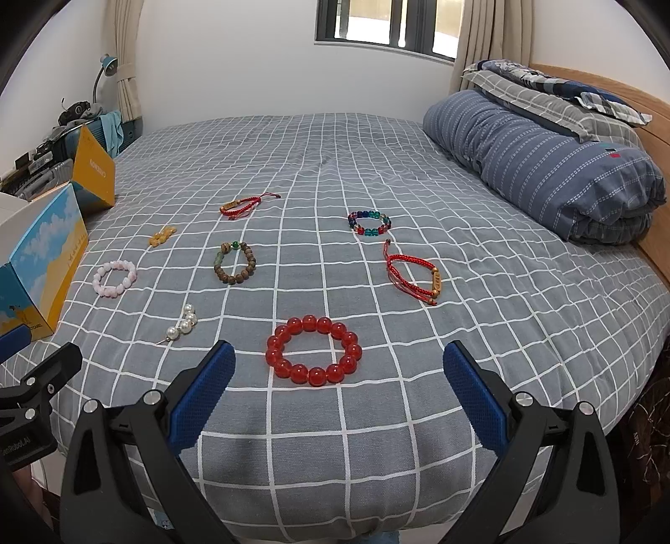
| lens-to-point (257, 357) distance (metres) | 0.190 |
| distance camera to point (551, 307) (metres) | 0.251 |
| point (333, 232) distance from viewpoint (metres) | 0.341 |
| est. distance point (174, 133) to point (257, 357) (metres) | 1.230 |
| spatial distance point (333, 232) to point (550, 222) (metres) | 0.431 |
| camera range to point (329, 337) (metres) | 0.218 |
| point (329, 56) range from camera (metres) | 0.884 |
